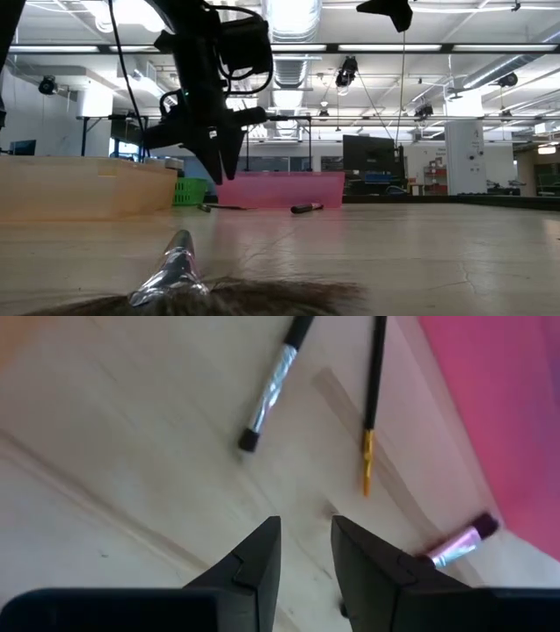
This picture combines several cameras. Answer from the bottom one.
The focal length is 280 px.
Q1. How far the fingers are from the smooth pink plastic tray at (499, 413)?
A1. 5.0 in

